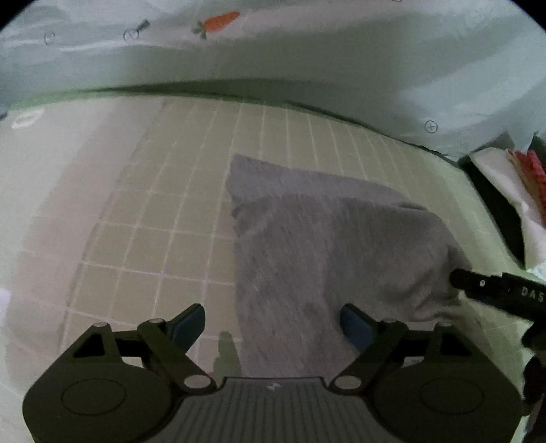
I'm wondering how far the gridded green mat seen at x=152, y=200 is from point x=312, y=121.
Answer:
The distance is about 30.7 cm.
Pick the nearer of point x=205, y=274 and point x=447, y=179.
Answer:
It's point x=205, y=274.
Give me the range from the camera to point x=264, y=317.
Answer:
Around 19.4 cm.
